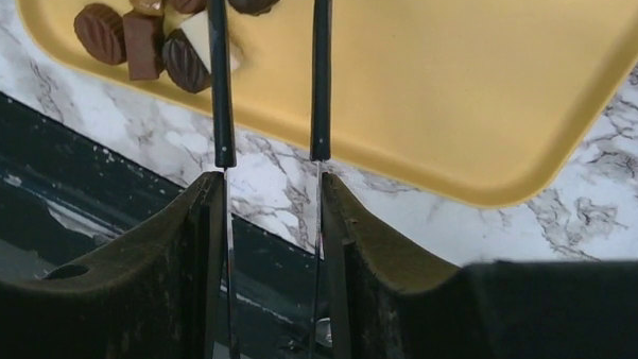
(1) Tell me whether the marble seen at <635, 202> sits left of the fingers. Reply YES or NO.
Solution: NO
(2) lateral offset of the brown chocolate seen at <144, 35> from the gripper fingers?
Solution: 6.9 cm left
(3) I'd like the distance from the camera to the brown chocolate seen at <144, 35>.
Solution: 23.7 cm
(4) Along the gripper's pointing direction, how far is the fingertip plane from the marble seen at <635, 202>?
Solution: 5.1 cm
